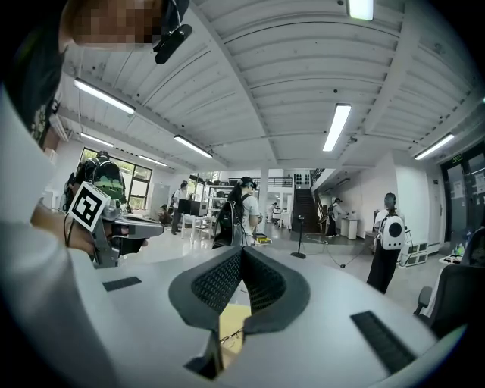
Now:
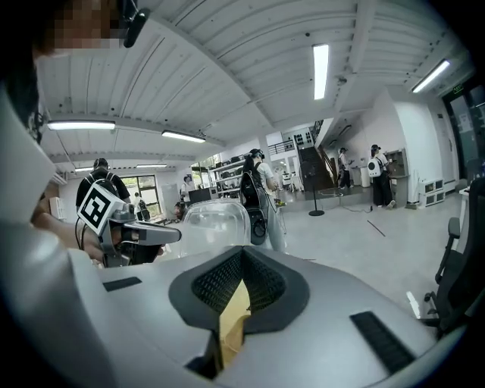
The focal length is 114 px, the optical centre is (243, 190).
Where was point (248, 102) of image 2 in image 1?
[262, 136]
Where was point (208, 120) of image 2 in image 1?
[221, 140]
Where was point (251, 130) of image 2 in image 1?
[257, 160]
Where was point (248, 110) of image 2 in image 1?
[260, 142]
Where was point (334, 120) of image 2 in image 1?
[335, 170]
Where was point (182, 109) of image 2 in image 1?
[201, 121]
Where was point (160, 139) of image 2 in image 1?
[170, 140]
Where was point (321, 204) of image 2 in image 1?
[304, 248]
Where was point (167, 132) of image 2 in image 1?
[179, 137]
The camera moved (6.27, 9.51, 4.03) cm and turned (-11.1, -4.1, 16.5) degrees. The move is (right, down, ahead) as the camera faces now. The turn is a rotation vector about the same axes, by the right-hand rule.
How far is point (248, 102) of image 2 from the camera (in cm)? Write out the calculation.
Same point in image 1: (262, 136)
Lens distortion: too large to triangulate
Depth by eye ≈ 192.7 cm
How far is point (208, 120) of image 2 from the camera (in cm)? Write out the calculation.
Same point in image 1: (221, 140)
Lens distortion: too large to triangulate
Depth by eye ≈ 264.2 cm
